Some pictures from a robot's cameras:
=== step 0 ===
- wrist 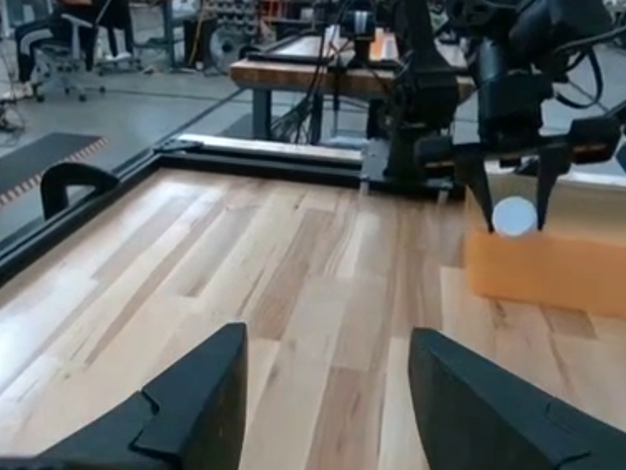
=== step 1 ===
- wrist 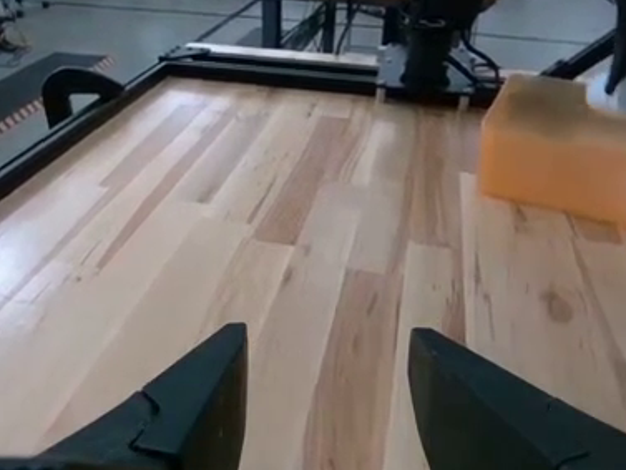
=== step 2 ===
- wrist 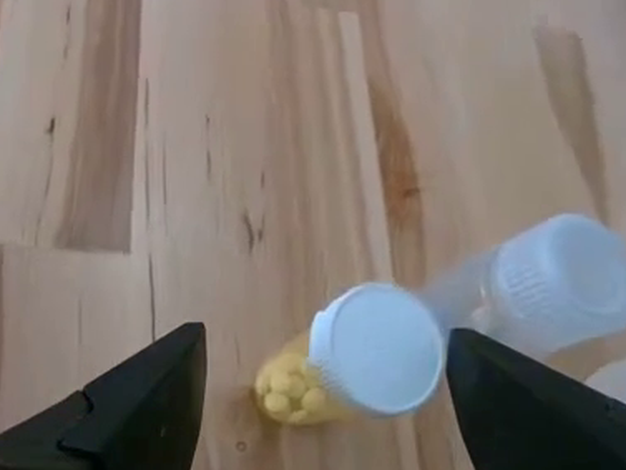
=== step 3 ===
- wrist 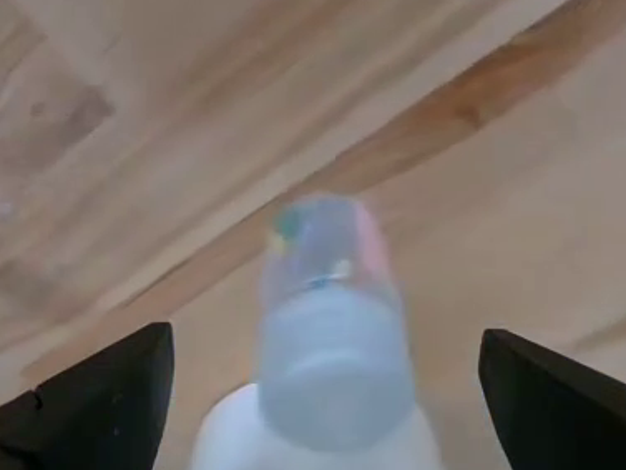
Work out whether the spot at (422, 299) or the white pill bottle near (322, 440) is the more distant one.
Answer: The farther one is the spot at (422, 299).
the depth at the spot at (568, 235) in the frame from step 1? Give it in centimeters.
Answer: 47 cm.
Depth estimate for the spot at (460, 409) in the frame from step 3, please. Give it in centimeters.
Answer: It's about 20 cm away.
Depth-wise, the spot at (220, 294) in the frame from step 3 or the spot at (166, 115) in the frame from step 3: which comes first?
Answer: The spot at (166, 115) in the frame from step 3, it seems.
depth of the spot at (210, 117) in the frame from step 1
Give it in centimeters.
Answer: About 66 cm from the camera.
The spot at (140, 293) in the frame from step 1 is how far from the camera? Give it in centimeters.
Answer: Somewhere near 38 cm.
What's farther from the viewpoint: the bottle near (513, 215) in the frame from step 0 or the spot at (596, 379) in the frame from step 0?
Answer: The farther one is the bottle near (513, 215) in the frame from step 0.
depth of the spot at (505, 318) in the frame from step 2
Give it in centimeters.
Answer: Roughly 15 cm.
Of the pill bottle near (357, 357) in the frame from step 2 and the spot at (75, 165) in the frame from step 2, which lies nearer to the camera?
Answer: It's the pill bottle near (357, 357) in the frame from step 2.
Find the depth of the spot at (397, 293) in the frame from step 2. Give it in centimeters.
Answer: About 11 cm.
